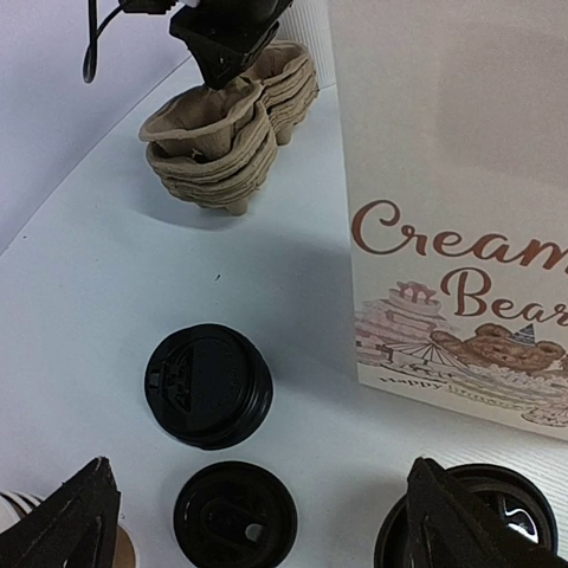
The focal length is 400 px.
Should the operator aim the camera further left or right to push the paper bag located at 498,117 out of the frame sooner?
left
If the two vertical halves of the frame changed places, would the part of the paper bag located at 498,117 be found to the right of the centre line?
no
